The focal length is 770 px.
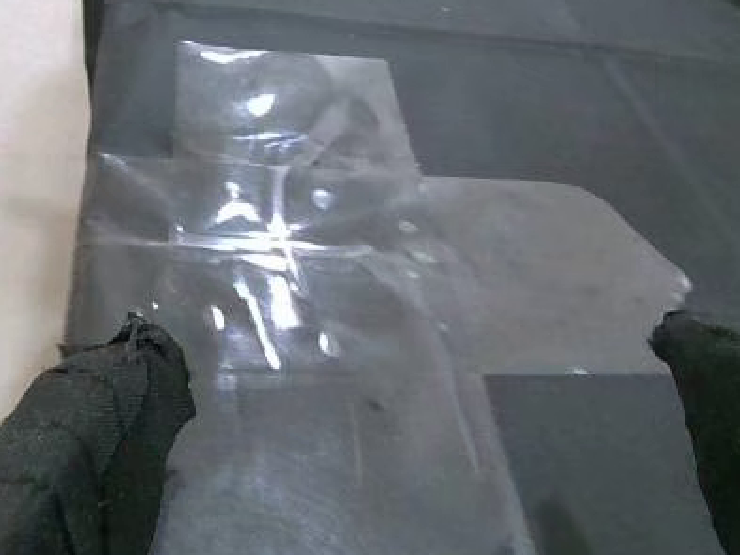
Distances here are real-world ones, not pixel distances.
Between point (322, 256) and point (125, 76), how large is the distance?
0.248ft

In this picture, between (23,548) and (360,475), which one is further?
(360,475)

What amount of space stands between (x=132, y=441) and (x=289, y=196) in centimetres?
10.0

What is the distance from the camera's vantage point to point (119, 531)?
0.077 metres

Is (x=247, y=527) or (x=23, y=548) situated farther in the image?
(x=247, y=527)

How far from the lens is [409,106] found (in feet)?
0.682

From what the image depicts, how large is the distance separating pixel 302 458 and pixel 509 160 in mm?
104

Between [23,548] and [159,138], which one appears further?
[159,138]

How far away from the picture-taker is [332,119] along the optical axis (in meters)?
0.197

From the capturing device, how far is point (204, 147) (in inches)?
7.07

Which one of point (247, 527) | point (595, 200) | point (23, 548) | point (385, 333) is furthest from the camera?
point (595, 200)

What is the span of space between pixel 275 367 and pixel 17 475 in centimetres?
8.0

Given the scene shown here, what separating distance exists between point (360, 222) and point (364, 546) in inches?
2.91

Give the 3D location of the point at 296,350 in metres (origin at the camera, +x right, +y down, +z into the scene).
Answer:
(-0.014, 0.014, 0.147)

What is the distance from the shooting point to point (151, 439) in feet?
0.291

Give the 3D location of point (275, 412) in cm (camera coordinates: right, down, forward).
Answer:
(-1.7, 2.4, 13.8)

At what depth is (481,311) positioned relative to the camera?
6.41 inches

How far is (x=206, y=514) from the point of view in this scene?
123 mm

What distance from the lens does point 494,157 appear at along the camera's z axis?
0.657ft

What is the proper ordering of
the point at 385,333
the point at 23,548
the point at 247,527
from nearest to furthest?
the point at 23,548
the point at 247,527
the point at 385,333

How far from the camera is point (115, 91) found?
0.618 feet

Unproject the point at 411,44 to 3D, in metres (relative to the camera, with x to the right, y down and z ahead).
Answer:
(0.013, -0.071, 0.230)

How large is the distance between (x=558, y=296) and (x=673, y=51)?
13.8 centimetres
